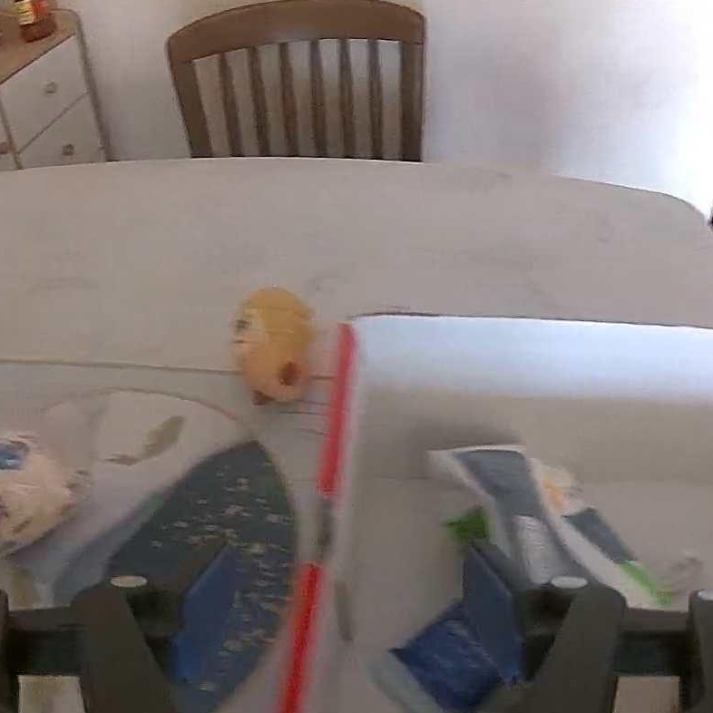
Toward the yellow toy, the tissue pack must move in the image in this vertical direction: up.
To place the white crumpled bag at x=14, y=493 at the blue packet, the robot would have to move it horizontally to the right in the image.
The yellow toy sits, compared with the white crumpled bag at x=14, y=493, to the right in the photo.
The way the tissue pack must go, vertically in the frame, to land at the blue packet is down.
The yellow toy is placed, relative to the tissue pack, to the left in this shot.
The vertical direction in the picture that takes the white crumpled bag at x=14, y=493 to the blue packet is down.
